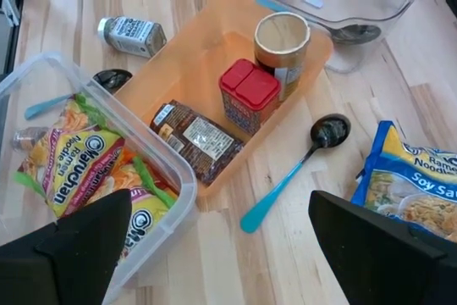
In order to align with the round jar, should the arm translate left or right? right
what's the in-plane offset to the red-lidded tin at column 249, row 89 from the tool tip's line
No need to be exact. right 5 centimeters, up 1 centimeter
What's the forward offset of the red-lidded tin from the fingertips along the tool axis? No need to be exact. 22 centimeters
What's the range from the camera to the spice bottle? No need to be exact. 44 centimeters
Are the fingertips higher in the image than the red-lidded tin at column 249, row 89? no
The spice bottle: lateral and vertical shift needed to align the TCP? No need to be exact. left 11 centimeters, up 8 centimeters
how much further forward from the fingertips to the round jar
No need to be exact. 23 centimeters
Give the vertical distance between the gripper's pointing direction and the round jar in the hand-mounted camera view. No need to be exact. up 7 centimeters
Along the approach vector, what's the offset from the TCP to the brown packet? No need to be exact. 27 centimeters
